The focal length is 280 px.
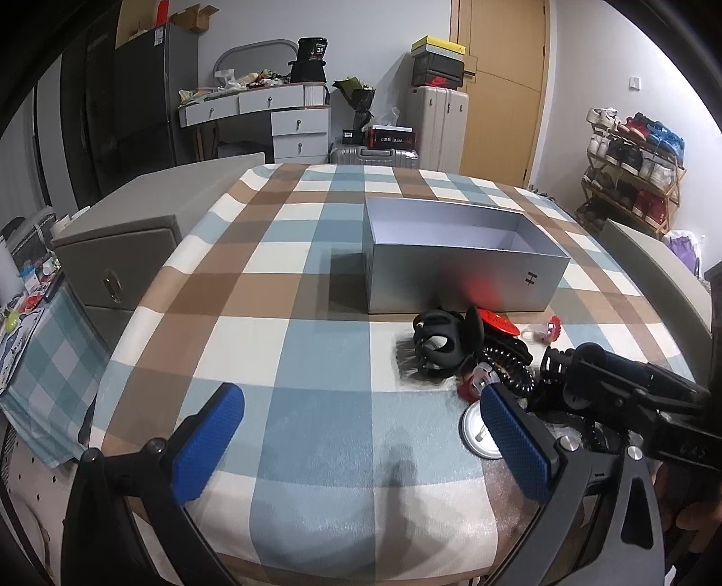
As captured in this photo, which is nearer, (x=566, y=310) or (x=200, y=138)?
(x=566, y=310)

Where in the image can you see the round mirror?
(474,433)

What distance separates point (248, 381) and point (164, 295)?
0.145 meters

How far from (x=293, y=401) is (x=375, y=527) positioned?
0.295 ft

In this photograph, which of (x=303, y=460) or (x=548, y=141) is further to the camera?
(x=548, y=141)

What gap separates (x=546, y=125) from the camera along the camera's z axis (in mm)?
1595

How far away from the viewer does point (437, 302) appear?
0.219 m

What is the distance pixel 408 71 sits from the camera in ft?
4.693

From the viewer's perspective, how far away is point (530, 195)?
0.563 meters

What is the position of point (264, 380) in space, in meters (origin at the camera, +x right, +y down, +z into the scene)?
(-0.064, 0.048, 0.171)

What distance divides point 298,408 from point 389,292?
0.351 feet

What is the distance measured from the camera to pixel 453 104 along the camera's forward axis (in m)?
1.217

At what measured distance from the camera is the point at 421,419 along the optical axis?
0.513 ft

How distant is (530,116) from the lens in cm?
157.6

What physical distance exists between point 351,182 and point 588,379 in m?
0.487

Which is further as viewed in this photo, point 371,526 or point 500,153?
point 500,153

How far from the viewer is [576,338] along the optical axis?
0.209m

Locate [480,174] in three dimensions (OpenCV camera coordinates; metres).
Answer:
(1.000, -1.131, 2.000)
